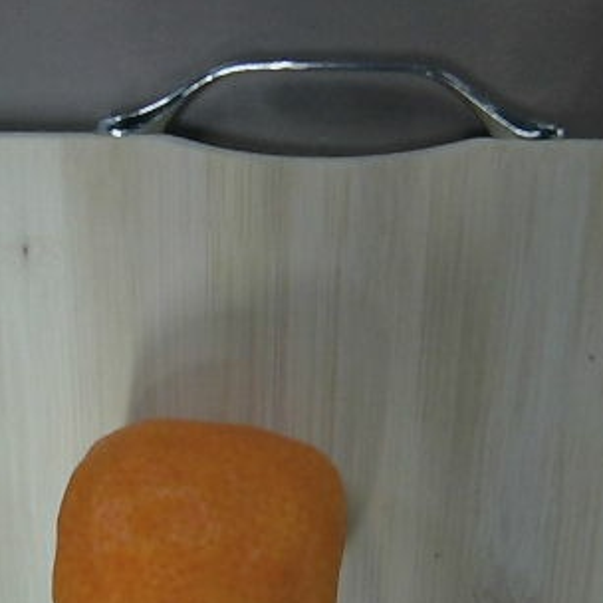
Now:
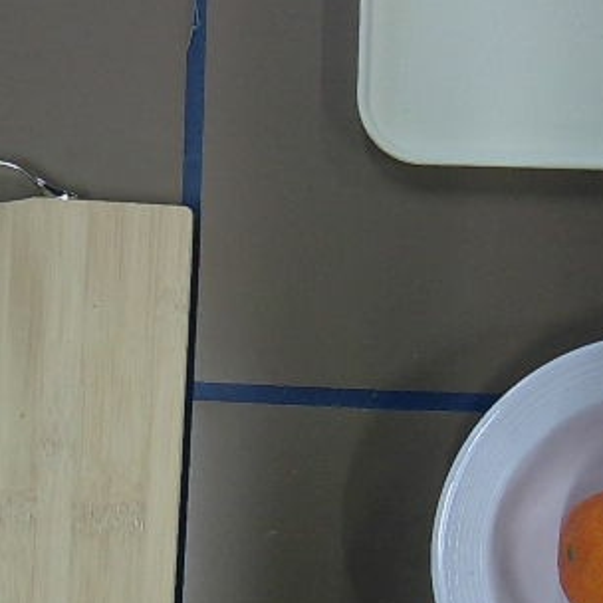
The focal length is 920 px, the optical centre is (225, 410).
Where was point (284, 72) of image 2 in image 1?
out of view
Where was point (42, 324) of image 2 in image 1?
[484, 391]
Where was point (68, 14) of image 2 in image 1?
out of view
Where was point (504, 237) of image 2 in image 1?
out of view
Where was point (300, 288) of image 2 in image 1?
out of view
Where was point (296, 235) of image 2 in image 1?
out of view
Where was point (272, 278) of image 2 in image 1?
out of view
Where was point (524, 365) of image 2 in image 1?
out of view
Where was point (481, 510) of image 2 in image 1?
out of view
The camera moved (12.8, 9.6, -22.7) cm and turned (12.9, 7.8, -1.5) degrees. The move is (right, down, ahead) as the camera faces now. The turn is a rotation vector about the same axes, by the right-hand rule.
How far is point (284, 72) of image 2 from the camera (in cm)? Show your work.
Same point in image 1: out of view, so can't triangulate
Estimated depth ≈ 47.5 cm
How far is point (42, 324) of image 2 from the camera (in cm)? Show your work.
Same point in image 1: (484, 391)
Lens distortion: small
Corrected for the turn = (484, 391) rotated by (-12.9, -7.8, 1.5) degrees = (354, 604)
Shift in x = 354 − 42 = 312 px
Pixels from centre = 354 − 225 = 129 px
Depth = (focal length × move right − pixels from centre × move ahead) / shift = (920 × 12.8 − 129 × (-22.7)) / 312 = (11776 − (-2928.3)) / 312 = 14704.3 / 312 = 47.1 cm
